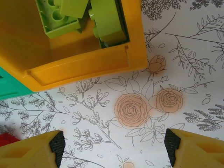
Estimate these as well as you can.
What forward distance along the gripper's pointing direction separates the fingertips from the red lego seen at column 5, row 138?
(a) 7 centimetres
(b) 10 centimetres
a
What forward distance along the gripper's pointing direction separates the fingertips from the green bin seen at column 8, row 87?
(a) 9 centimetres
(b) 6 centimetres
b
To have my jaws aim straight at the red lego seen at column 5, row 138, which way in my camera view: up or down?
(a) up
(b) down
b
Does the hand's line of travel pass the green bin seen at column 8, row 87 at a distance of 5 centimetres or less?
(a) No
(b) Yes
a
